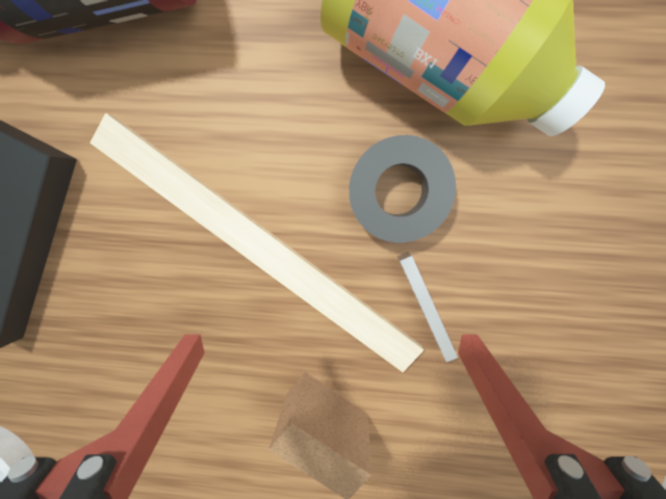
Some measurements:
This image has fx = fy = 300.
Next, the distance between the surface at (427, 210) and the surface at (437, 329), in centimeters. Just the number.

8.2

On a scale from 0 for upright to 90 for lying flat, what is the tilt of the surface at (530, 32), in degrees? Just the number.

85

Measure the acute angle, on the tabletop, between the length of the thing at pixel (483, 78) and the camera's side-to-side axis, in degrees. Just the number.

32

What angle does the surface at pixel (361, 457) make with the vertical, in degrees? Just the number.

0

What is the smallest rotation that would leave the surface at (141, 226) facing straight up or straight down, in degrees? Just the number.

0

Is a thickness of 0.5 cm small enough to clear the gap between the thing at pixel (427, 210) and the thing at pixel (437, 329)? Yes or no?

yes

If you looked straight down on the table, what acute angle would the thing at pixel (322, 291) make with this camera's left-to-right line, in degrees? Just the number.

37

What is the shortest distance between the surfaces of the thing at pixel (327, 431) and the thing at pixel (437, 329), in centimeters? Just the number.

7.6

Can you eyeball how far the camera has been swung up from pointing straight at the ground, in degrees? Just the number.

12

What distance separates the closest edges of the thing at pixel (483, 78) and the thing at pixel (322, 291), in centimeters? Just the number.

11.6

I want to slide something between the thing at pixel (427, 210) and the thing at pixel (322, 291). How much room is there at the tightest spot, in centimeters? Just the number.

4.4

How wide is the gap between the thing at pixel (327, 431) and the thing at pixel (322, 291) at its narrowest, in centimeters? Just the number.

4.8

